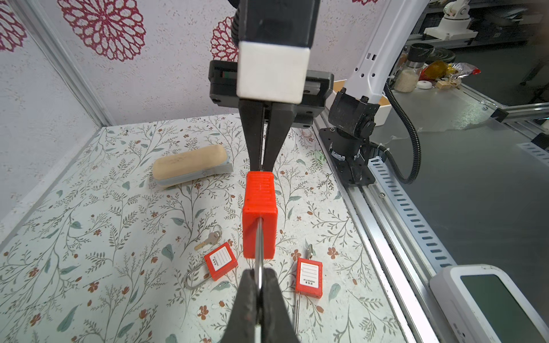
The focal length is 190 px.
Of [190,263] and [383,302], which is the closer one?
[383,302]

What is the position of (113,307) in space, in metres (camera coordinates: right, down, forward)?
(-0.228, 0.206, 0.304)

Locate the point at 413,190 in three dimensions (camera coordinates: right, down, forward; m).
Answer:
(0.330, 0.042, 0.405)

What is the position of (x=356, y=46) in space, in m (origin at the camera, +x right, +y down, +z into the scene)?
(0.323, -0.378, 0.630)

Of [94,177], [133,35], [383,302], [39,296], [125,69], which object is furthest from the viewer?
[125,69]

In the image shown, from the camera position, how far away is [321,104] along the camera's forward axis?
17.4cm

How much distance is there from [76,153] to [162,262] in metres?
0.49

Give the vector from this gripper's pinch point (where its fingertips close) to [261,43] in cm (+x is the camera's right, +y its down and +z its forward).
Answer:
(0.2, -10.0, -1.4)

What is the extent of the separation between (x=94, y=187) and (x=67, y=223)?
3.80 inches

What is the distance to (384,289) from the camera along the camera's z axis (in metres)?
0.29

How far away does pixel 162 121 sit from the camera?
66.4cm

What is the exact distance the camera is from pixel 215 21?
55.6 centimetres

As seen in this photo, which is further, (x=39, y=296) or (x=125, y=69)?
(x=125, y=69)

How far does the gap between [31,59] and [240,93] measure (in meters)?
0.78

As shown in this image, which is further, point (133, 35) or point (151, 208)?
point (133, 35)

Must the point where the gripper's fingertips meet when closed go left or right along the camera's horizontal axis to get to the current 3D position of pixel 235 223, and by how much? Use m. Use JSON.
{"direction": "left", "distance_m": 0.045}

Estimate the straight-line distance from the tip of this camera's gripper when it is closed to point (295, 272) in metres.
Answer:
0.26

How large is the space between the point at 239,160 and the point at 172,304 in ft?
1.03

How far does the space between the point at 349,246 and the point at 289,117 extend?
285 mm

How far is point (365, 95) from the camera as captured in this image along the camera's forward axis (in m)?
0.35

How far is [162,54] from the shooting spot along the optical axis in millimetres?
600

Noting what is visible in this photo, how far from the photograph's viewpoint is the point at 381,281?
30.0 cm

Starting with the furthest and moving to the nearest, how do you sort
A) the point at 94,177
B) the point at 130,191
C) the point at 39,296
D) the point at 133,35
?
1. the point at 133,35
2. the point at 94,177
3. the point at 130,191
4. the point at 39,296

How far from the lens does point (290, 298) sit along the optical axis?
0.963 ft

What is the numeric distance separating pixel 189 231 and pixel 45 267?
0.27 metres

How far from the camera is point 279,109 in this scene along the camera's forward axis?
0.15m

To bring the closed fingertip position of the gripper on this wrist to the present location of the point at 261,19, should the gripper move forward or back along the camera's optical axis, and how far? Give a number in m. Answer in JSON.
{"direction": "back", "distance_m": 0.019}
